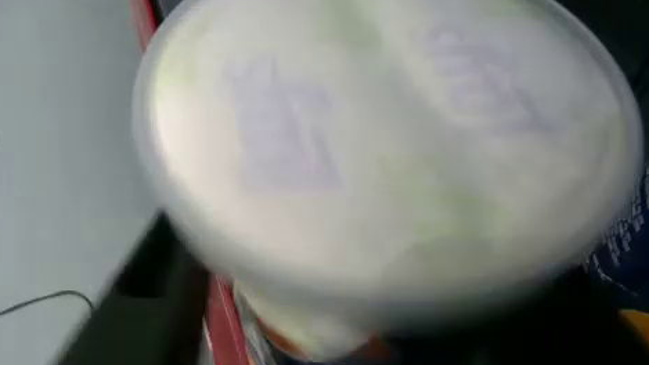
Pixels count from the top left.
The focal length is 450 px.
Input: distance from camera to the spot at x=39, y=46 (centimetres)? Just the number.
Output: 187
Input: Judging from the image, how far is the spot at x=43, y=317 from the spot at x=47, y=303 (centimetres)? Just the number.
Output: 4
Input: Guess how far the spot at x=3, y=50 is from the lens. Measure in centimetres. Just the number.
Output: 187
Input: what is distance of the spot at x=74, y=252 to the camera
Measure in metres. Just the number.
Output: 1.34
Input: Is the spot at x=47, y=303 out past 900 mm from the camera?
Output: Yes
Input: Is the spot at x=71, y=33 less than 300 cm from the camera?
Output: Yes
